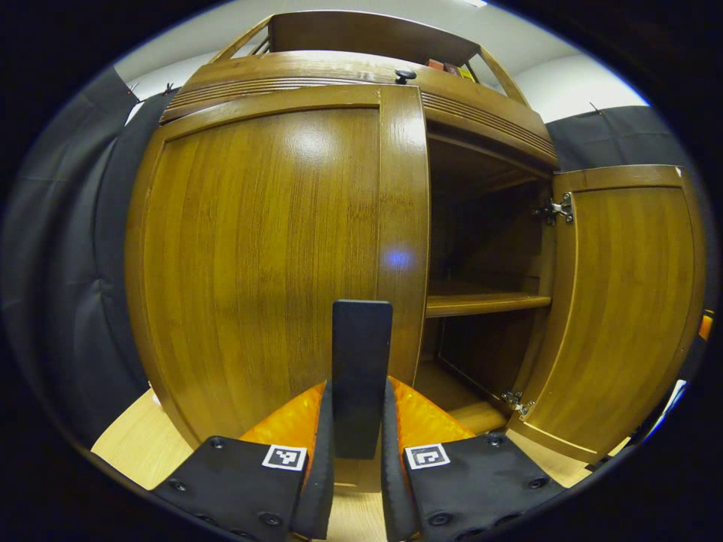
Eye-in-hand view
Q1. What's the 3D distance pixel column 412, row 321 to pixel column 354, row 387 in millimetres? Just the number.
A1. 67

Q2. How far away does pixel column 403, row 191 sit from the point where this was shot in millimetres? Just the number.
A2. 161

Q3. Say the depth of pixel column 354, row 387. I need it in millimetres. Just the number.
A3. 122

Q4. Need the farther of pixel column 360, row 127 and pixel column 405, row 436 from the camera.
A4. pixel column 360, row 127

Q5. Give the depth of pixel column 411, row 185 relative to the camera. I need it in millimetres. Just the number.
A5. 161

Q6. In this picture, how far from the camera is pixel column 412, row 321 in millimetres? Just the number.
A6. 163

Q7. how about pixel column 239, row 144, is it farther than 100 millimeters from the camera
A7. yes

